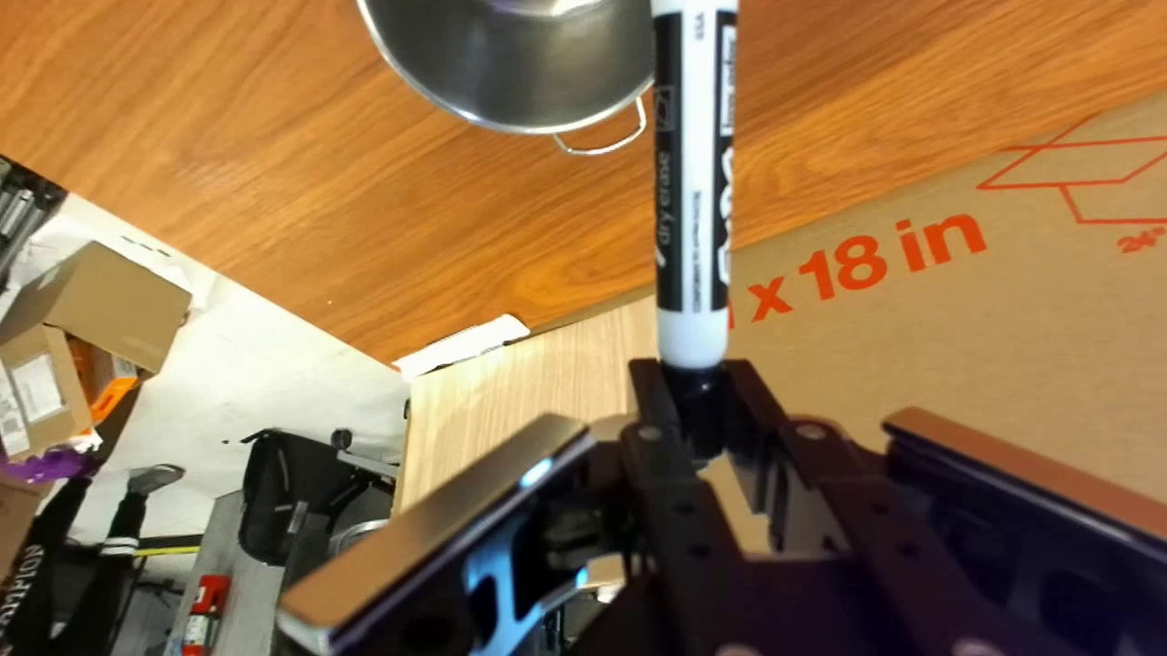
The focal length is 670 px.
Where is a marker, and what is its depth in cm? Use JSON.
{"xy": [698, 329], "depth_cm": 15.7}
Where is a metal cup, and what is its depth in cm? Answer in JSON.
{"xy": [532, 65], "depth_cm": 25.2}
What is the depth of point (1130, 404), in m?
0.24
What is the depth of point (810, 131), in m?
0.31
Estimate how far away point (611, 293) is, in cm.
41.9
